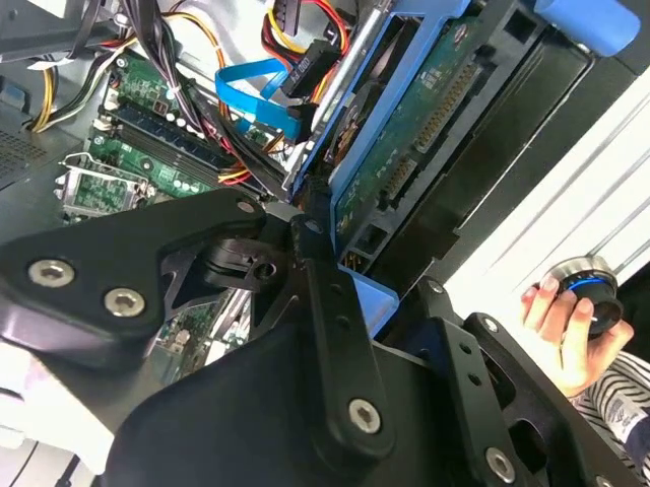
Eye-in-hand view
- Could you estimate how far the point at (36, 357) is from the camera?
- ~6.0 centimeters.
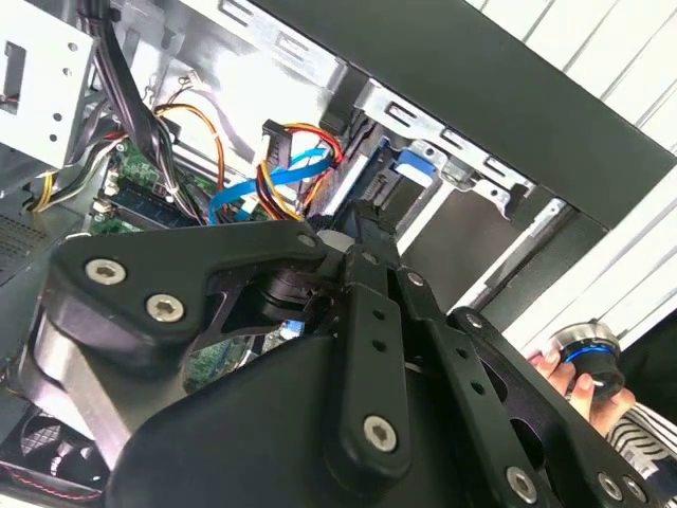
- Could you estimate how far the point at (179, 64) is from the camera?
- ~30.9 centimeters.
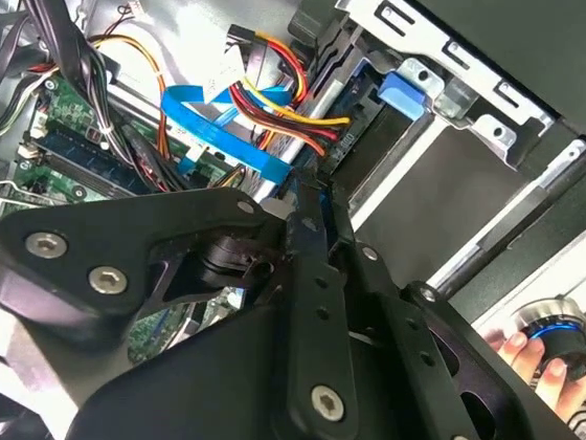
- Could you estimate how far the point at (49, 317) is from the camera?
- ~6.4 centimeters.
